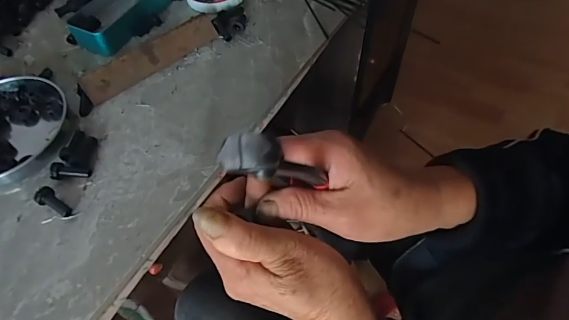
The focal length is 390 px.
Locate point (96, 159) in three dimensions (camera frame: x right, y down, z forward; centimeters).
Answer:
(-20.2, -0.1, 40.7)

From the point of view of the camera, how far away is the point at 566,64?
68.38 inches

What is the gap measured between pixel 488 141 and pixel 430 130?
210 mm

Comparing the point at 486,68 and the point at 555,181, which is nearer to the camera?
the point at 555,181

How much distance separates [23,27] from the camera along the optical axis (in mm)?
556

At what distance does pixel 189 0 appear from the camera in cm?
54.9

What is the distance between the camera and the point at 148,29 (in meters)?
0.53

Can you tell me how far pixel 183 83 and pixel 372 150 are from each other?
984 mm

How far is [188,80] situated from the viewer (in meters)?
0.47

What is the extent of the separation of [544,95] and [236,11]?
143.0 cm

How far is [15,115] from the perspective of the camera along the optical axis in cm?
43.9

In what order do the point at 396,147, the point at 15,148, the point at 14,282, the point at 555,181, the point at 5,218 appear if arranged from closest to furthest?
the point at 555,181 < the point at 14,282 < the point at 5,218 < the point at 15,148 < the point at 396,147

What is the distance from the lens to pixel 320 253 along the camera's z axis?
24.4cm

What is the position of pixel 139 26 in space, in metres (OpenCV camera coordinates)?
(-0.200, -0.184, 0.519)

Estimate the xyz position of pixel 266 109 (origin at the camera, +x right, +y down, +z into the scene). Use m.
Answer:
(-0.021, -0.058, 0.445)

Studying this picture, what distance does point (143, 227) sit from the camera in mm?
361

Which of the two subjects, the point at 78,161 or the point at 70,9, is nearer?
the point at 78,161

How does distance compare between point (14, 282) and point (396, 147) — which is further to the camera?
point (396, 147)

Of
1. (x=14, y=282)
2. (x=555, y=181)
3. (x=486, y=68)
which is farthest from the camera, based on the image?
(x=486, y=68)

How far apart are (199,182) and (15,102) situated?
25.5 centimetres

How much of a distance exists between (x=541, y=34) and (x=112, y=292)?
2256 mm

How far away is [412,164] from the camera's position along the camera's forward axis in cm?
132.8

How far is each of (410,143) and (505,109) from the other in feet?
1.37
